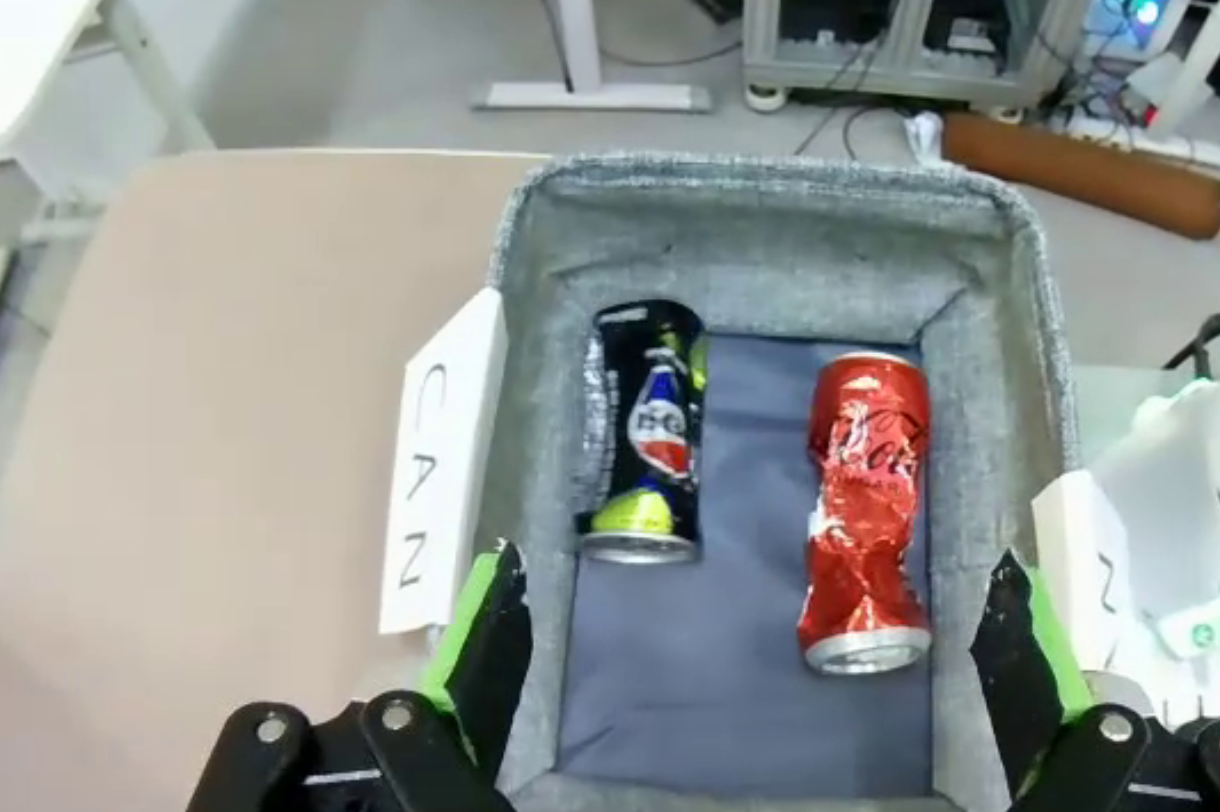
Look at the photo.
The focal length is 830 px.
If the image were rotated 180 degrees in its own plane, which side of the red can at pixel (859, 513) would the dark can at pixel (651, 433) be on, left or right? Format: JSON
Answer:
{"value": "right"}
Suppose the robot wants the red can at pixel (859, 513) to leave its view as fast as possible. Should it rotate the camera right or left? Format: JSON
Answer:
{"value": "left"}
